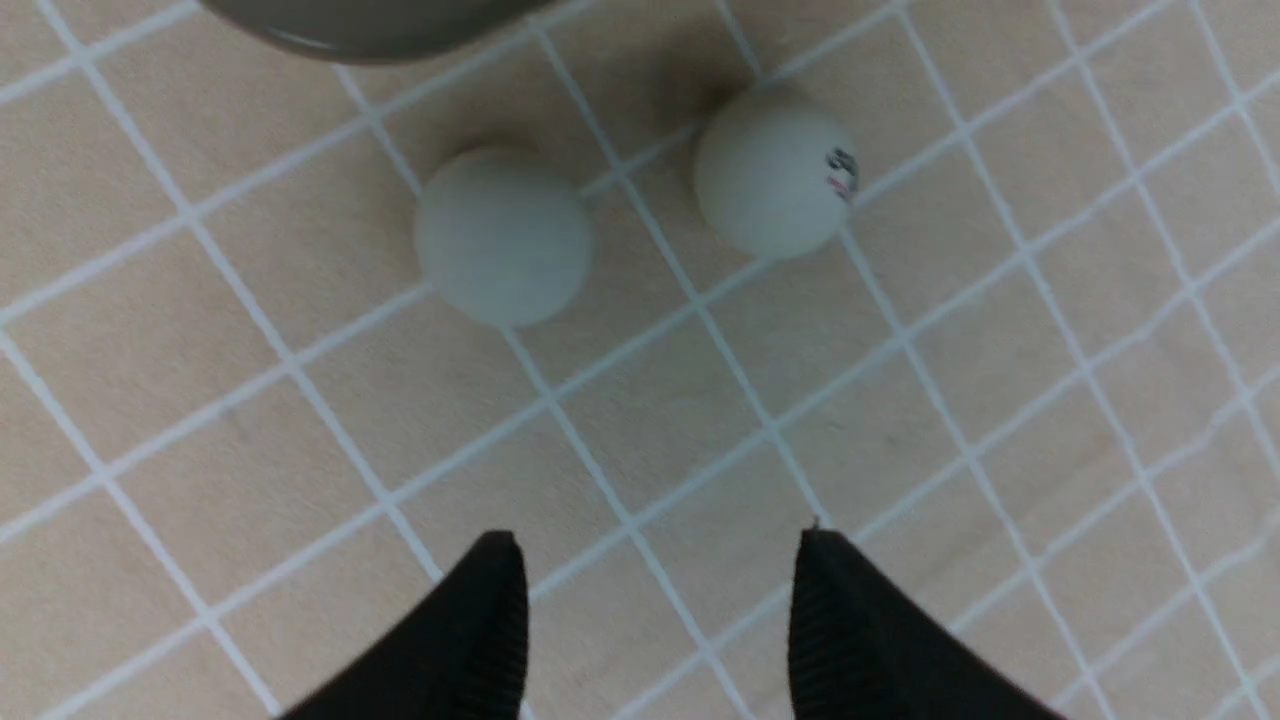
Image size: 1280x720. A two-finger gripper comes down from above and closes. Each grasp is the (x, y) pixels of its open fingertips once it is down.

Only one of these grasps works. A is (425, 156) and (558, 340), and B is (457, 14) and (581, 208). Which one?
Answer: A

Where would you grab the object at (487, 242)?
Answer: [[395, 156], [595, 329]]

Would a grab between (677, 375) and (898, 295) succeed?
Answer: No

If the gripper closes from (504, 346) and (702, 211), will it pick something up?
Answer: No

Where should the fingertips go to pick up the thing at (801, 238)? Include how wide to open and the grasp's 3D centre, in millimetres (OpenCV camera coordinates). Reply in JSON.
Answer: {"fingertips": [[697, 72], [802, 295]], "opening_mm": 63, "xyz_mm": [28, -48, 233]}

